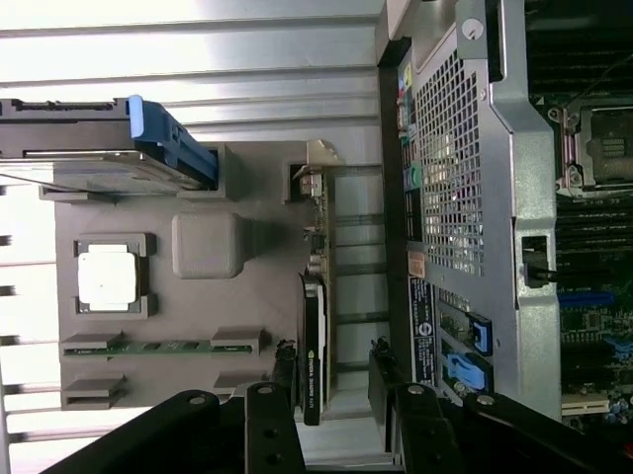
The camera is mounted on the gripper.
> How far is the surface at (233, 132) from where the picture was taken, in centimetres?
It's roughly 30.9 centimetres from the lens.
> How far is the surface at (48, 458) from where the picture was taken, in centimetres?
It's roughly 31.5 centimetres from the lens.
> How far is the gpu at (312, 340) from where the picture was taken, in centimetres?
It's roughly 23.4 centimetres from the lens.
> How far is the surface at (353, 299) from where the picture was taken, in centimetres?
It's roughly 31.7 centimetres from the lens.
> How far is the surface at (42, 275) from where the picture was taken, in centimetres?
It's roughly 30.8 centimetres from the lens.
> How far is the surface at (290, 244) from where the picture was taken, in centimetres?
It's roughly 30.9 centimetres from the lens.
